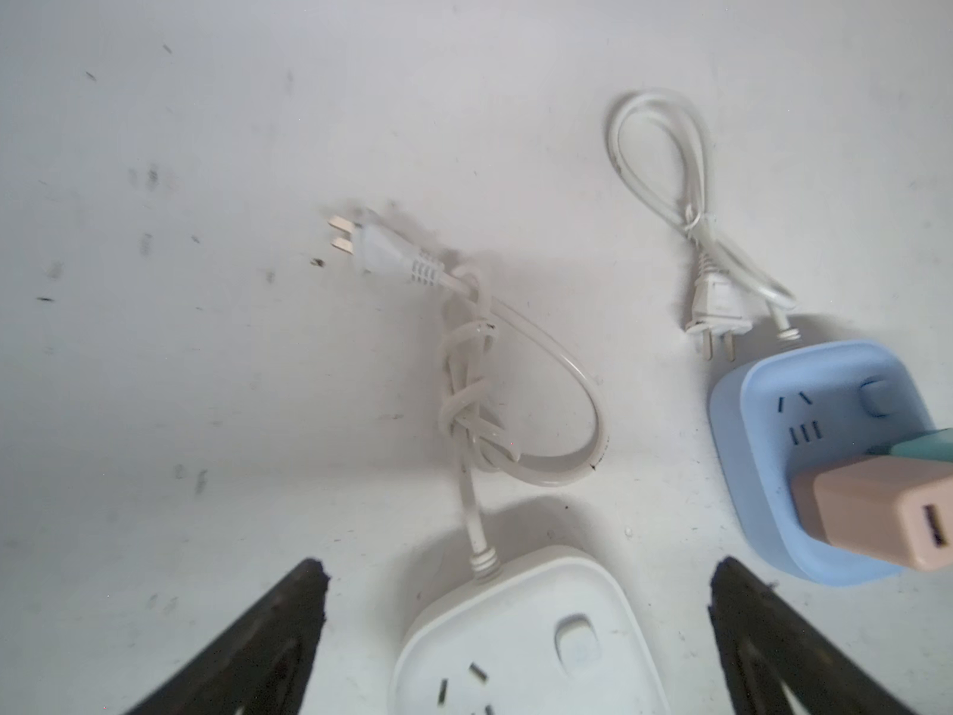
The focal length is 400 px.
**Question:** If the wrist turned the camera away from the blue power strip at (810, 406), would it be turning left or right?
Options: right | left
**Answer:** left

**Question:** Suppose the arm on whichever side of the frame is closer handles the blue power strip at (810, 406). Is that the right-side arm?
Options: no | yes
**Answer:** yes

